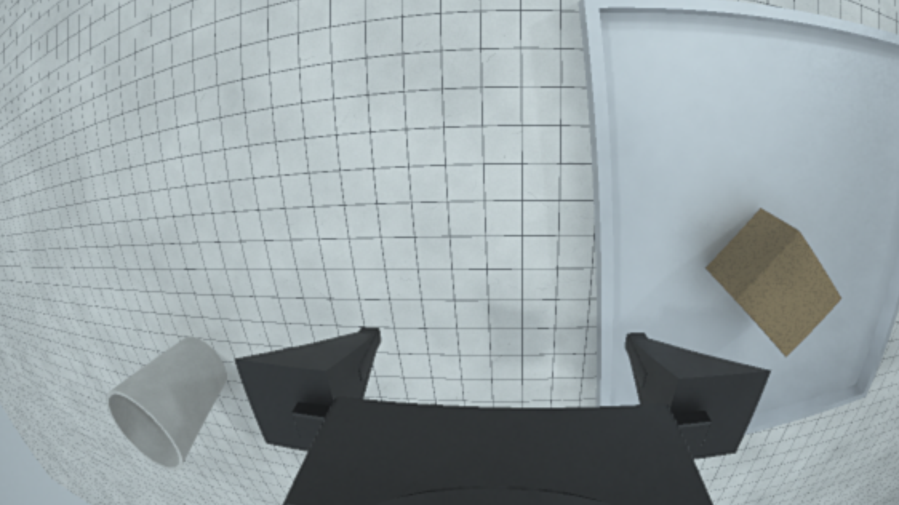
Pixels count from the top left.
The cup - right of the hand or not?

nope

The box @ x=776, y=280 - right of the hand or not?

yep

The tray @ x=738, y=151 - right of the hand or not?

yep

